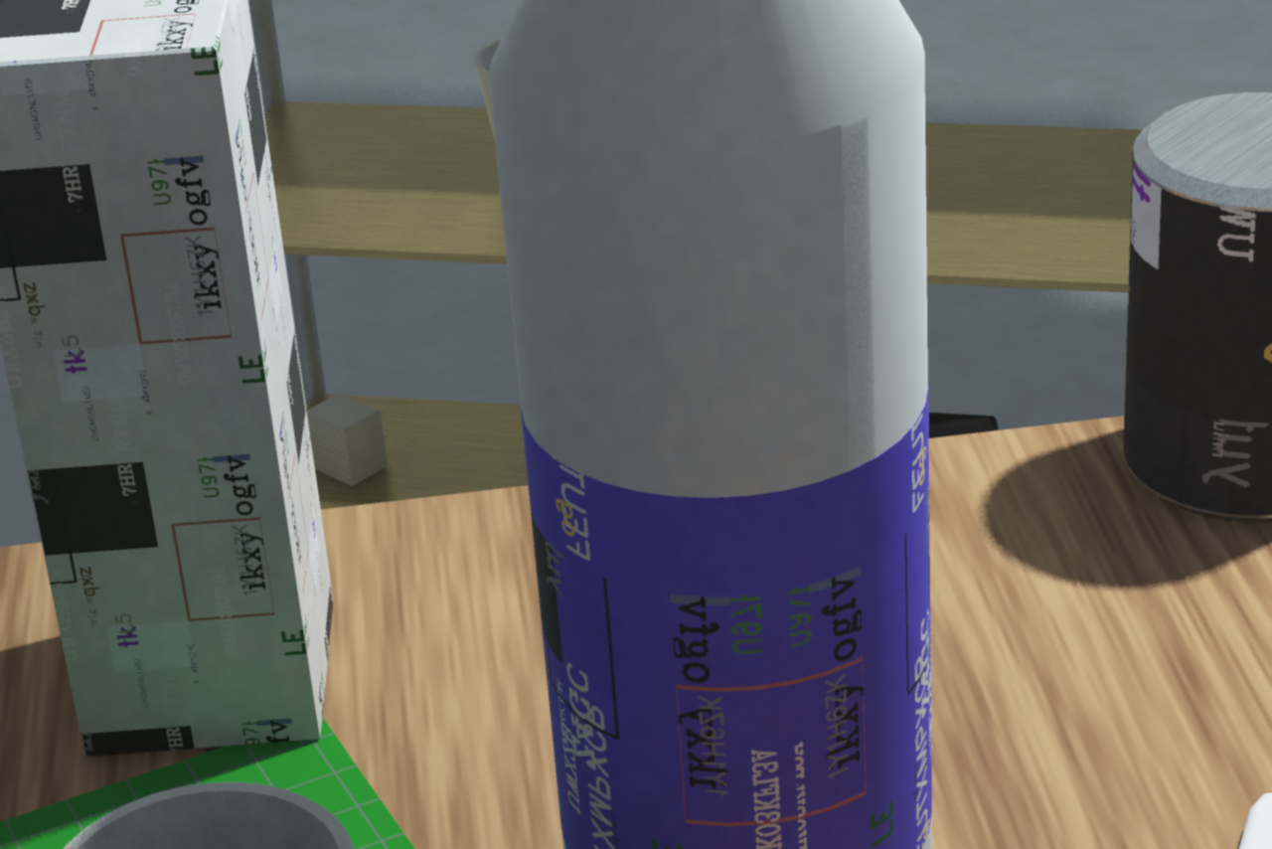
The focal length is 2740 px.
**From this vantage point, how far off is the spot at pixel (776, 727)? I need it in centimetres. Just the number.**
58.6

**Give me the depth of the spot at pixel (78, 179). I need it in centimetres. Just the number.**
66.3

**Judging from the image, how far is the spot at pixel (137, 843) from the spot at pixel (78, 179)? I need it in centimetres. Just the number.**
16.9

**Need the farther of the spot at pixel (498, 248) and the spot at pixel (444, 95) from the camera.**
spot at pixel (444, 95)

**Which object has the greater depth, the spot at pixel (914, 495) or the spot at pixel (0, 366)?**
spot at pixel (0, 366)

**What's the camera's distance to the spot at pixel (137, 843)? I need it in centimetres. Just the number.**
59.1

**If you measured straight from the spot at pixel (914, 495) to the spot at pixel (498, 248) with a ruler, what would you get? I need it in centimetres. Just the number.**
120.3

